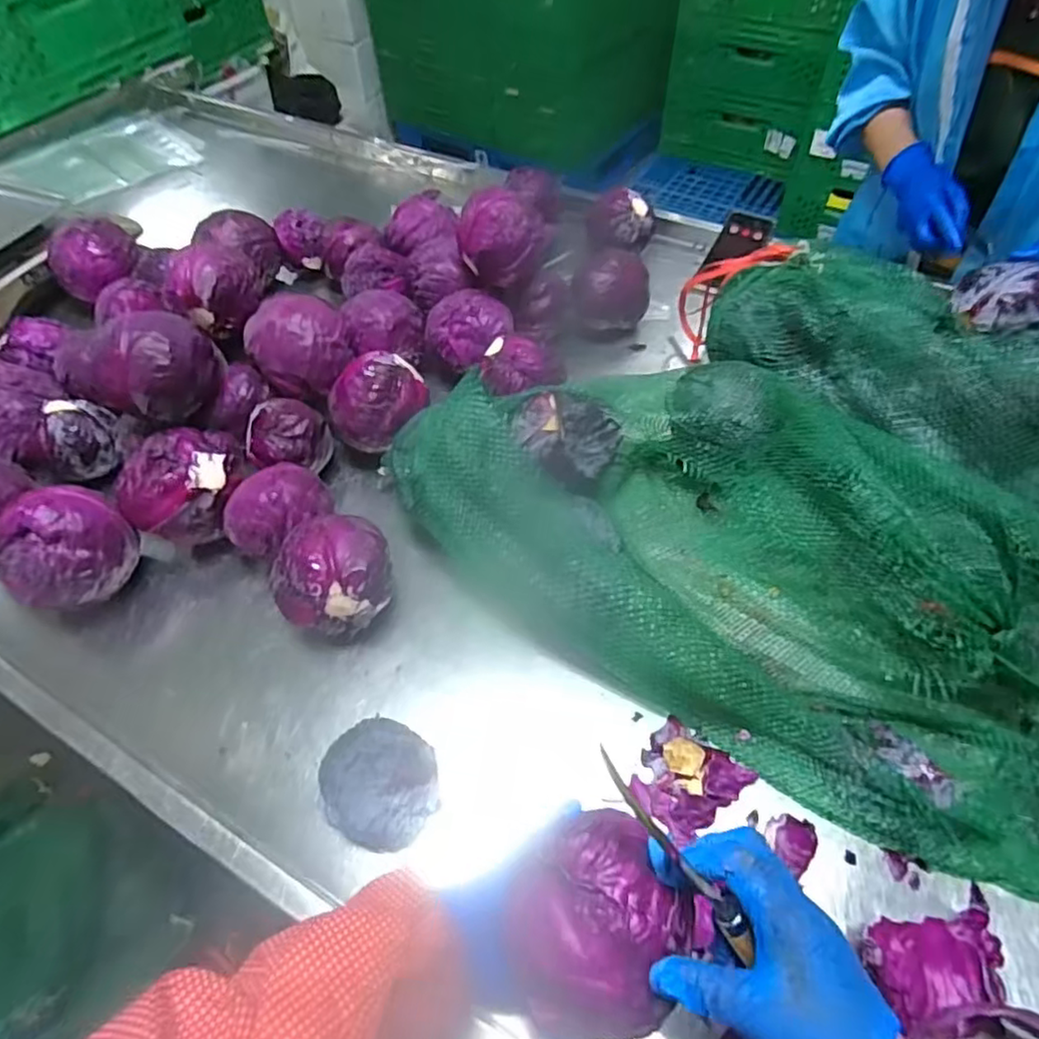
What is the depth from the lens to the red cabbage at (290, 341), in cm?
79.6
